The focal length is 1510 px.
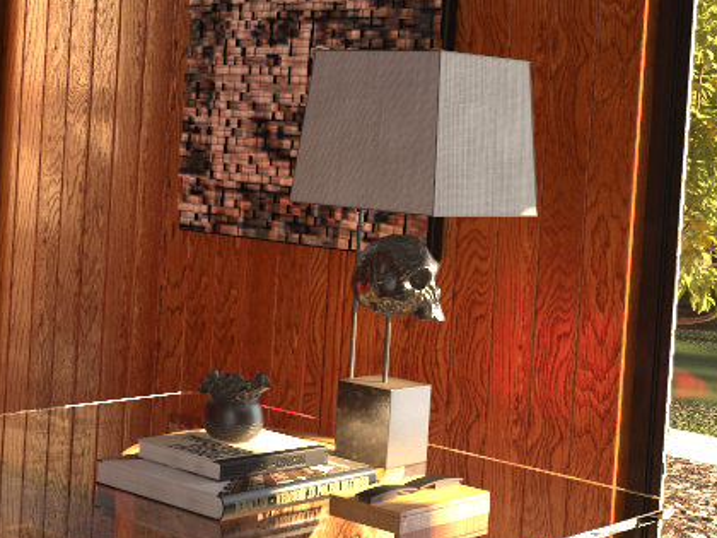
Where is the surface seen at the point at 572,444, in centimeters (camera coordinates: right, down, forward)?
(50, 41, 370)

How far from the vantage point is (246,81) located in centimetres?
424

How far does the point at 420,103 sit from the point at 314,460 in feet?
2.02

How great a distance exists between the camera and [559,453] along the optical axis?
12.2 feet

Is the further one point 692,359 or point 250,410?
point 692,359

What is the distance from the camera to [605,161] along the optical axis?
142 inches

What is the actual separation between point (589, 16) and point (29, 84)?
2.08 metres

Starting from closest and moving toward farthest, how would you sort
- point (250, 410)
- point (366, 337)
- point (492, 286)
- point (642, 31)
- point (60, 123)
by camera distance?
point (250, 410) < point (642, 31) < point (492, 286) < point (366, 337) < point (60, 123)

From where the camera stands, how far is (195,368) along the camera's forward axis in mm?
4477

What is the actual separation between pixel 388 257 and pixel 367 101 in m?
0.28

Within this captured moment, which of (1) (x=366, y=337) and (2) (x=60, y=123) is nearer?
(1) (x=366, y=337)

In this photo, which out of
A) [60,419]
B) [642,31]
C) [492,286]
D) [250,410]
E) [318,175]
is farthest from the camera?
[492,286]

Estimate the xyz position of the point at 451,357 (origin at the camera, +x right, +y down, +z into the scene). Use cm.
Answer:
(23, 22, 390)

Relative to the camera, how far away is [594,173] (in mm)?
3636

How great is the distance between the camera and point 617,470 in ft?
12.0

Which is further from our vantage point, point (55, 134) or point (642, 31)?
point (55, 134)

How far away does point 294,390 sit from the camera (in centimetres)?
424

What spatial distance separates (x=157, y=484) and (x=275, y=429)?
2.14 feet

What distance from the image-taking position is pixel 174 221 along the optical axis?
4.51 metres

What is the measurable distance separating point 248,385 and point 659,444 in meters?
1.45

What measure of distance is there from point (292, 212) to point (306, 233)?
0.07 m

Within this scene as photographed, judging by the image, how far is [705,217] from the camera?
3558 millimetres

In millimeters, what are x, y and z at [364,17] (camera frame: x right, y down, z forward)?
(16, -657, 3958)
